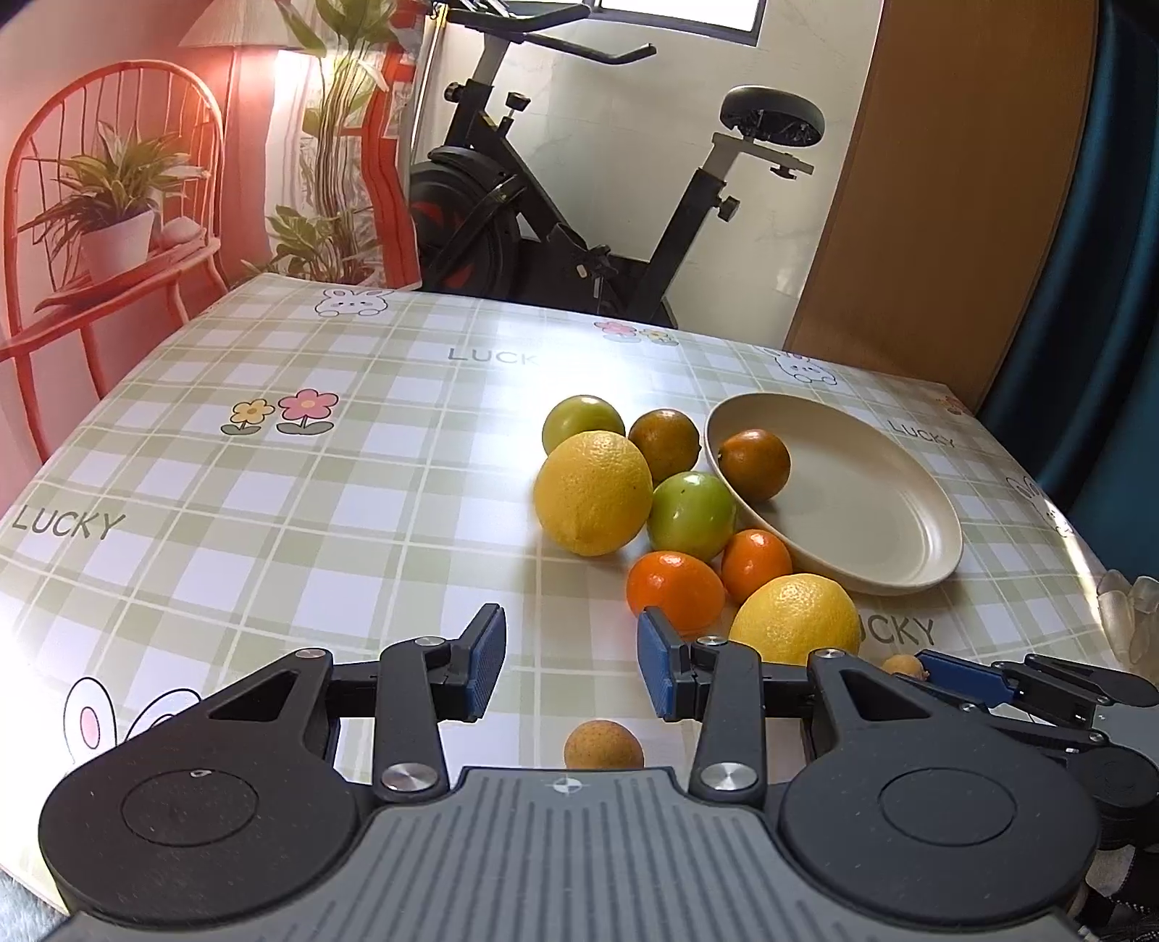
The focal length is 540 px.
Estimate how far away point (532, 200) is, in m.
1.058
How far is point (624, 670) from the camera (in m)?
0.218
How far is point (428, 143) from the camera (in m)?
1.122
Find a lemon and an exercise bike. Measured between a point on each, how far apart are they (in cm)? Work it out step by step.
Lemon: pixel (593, 485), depth ≈ 23.4 cm
Exercise bike: pixel (472, 191), depth ≈ 107.4 cm
Gap in the image plane ≈ 70.4 cm
Depth gap = 107.4 - 23.4 = 84.0 cm
Straight-line distance = √(gap in the image plane² + depth gap²) = √(70.4² + 84.0²) = 109.6 cm
